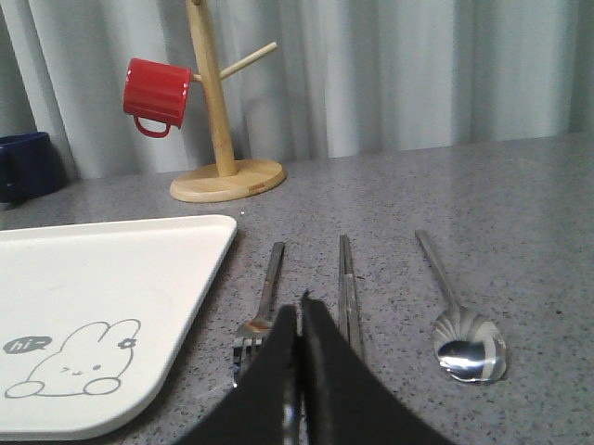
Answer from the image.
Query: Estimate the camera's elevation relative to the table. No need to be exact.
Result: 0.17 m
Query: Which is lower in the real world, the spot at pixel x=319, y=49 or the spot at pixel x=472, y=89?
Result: the spot at pixel x=472, y=89
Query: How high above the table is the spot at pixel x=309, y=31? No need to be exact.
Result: 0.17 m
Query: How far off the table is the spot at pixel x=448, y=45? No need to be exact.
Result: 0.13 m
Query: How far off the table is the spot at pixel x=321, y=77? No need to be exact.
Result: 0.11 m
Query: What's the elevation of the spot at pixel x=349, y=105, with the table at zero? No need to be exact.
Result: 0.07 m
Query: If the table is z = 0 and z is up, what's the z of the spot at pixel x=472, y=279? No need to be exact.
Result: 0.00 m
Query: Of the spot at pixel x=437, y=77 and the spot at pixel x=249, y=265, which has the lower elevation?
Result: the spot at pixel x=249, y=265
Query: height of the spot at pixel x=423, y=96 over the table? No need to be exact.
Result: 0.07 m
